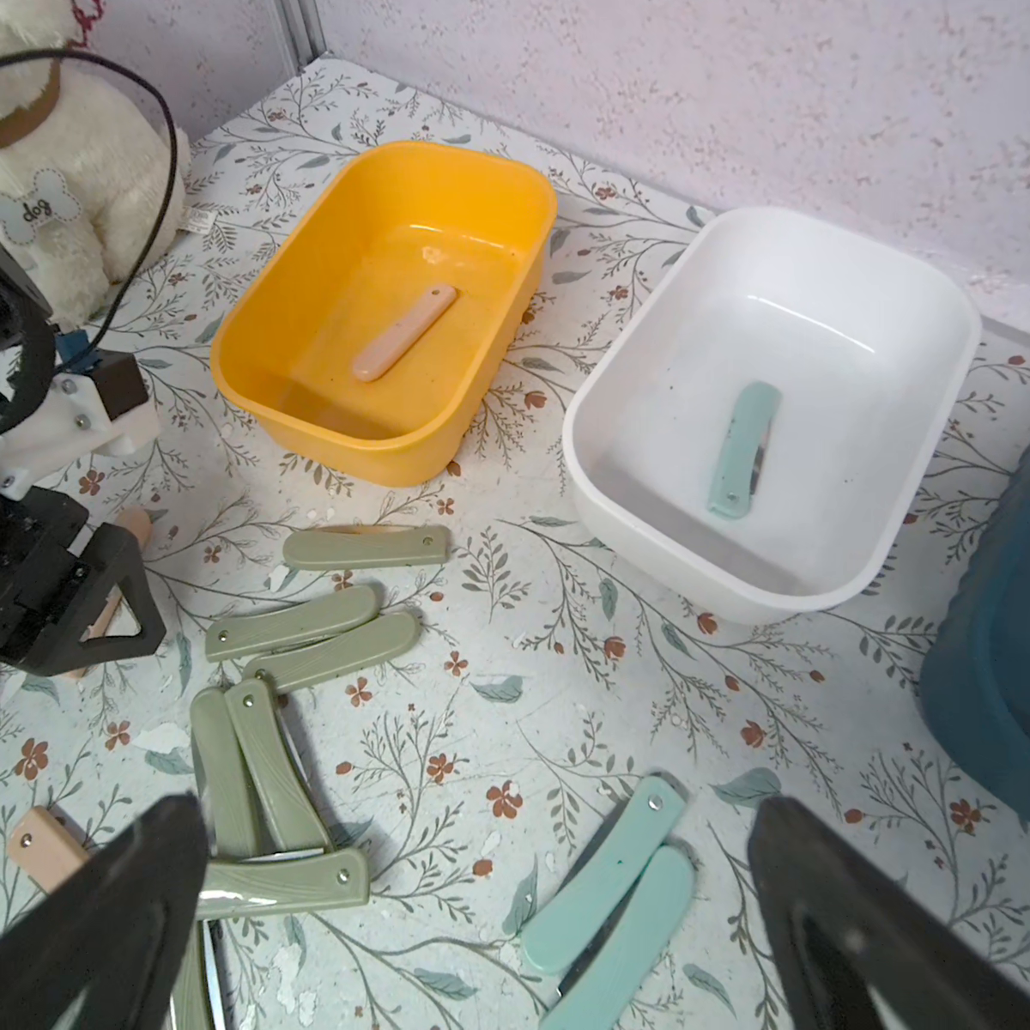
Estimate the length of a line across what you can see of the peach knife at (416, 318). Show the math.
True size ≈ 10.1 cm
Opposite edges: (356, 379), (450, 285)
Size in pixels = √((450 − 356)² + (379 − 285)²) = 133 px
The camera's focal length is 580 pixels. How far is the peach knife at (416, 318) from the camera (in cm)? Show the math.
Depth = focal length × true size ÷ size in pixels = 580 × 10.1 ÷ 133 = 44.0 cm
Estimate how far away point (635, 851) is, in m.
0.270
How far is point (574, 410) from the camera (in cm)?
31.3
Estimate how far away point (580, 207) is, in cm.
48.6
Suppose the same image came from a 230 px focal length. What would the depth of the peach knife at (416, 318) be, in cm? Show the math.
Depth = focal length × true size ÷ size in pixels = 230 × 10.1 ÷ 133 = 17.5 cm
